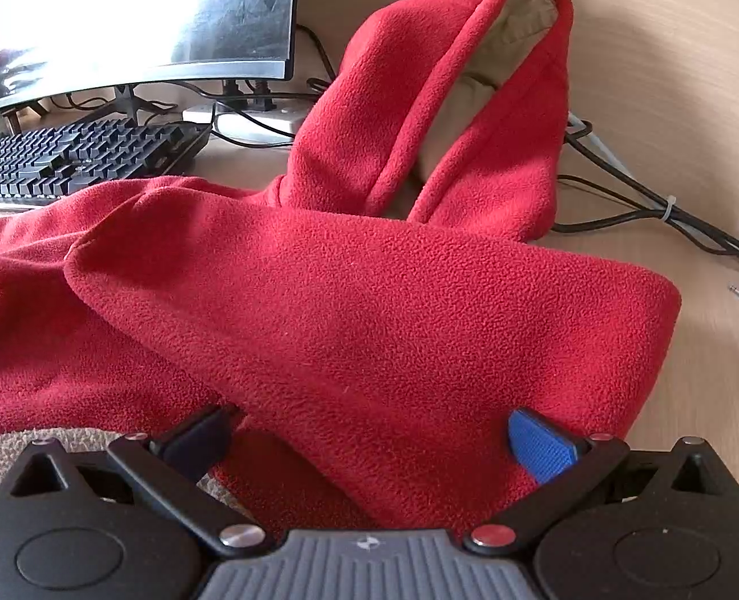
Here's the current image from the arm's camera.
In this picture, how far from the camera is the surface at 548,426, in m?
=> around 0.104 m
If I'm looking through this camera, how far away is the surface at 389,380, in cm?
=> around 13.8 cm
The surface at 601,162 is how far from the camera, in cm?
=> around 26.8 cm
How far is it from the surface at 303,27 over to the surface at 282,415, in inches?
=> around 15.1 in
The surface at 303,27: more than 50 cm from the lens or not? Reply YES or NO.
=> NO
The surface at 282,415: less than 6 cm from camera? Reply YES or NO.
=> NO
